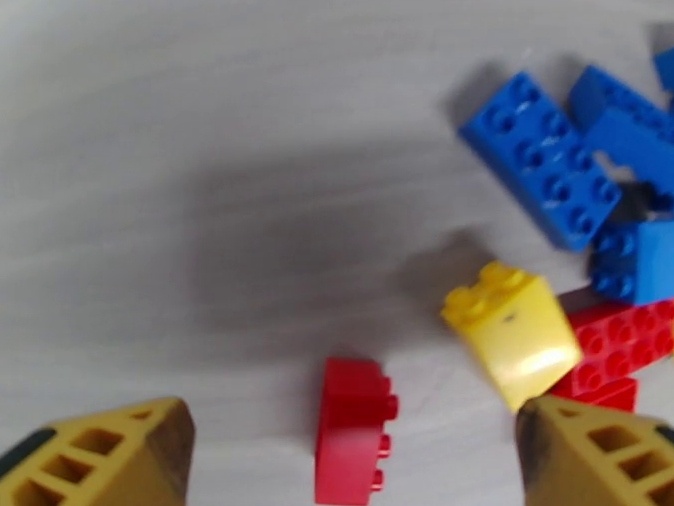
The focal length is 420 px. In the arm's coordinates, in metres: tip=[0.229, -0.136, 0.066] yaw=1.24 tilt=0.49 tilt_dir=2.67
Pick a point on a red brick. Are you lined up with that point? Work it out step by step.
Red brick: pixel (354, 434)
Spot straight below the gripper: (345, 379)
Offset right in the image: about 0.003 m
Offset up in the image: about -0.018 m
Image right, in the arm's axes = (cos(yaw), sin(yaw)) = (cos(1.24), sin(1.24)) = (0.325, 0.946)
Image up, in the arm's axes = (-sin(yaw), cos(yaw)) = (-0.946, 0.325)
Move = offset right * image right + offset up * image up = 0.003 * (0.325, 0.946) + (-0.018) * (-0.946, 0.325) = (0.018, -0.003) m
Target = tip + move = (0.229, -0.136) + (0.018, -0.003) = (0.247, -0.139) m
Distance to move = sqrt(0.018^2 + (-0.003)^2) = 0.018 m
Lined up (within 0.02 m)? 0.018 < 0.02, so yes
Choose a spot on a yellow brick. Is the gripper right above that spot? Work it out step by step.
Yellow brick: pixel (511, 333)
Spot straight below the gripper: (345, 379)
Offset right in the image: about 0.052 m
Offset up in the image: about 0.014 m
Image right, in the arm's axes = (cos(yaw), sin(yaw)) = (cos(1.24), sin(1.24)) = (0.325, 0.946)
Image up, in the arm's axes = (-sin(yaw), cos(yaw)) = (-0.946, 0.325)
Move = offset right * image right + offset up * image up = 0.052 * (0.325, 0.946) + 0.014 * (-0.946, 0.325) = (0.004, 0.054) m
Target = tip + move = (0.229, -0.136) + (0.004, 0.054) = (0.233, -0.082) m
Distance to move = sqrt(0.004^2 + 0.054^2) = 0.054 m
Lined up (within 0.02 m)? 0.054 >= 0.02, so no
